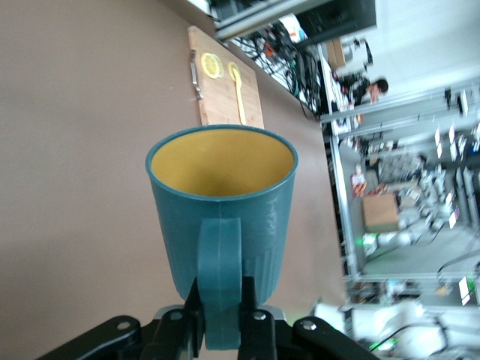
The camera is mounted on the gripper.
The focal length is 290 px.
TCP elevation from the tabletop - 269 mm
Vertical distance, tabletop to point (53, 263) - 0 mm
